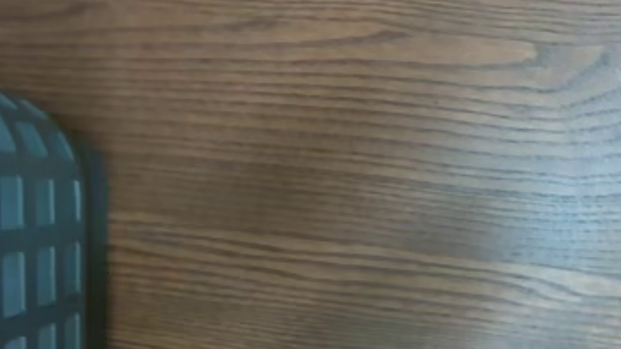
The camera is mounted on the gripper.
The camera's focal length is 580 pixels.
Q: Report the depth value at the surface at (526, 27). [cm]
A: About 30.4 cm.
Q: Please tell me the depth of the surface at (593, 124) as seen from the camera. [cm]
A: That's 29.3 cm.
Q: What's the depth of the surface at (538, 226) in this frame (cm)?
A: Estimated at 29.9 cm.
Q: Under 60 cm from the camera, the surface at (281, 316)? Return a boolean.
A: True
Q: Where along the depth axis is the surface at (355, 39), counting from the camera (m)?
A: It's 0.327 m away.
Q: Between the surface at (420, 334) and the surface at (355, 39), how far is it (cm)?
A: That's roughly 17.0 cm.
